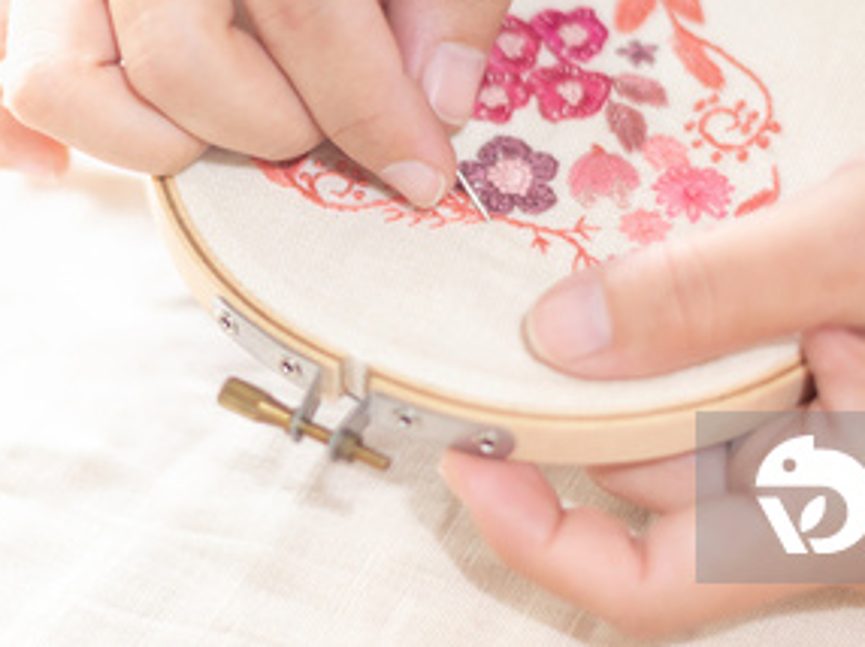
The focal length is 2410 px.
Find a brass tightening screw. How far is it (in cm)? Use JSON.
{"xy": [282, 418], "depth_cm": 47.2}
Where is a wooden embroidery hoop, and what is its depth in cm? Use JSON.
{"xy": [467, 406], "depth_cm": 44.5}
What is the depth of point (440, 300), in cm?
46.5
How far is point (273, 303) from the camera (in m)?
0.464
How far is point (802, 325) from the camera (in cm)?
44.3
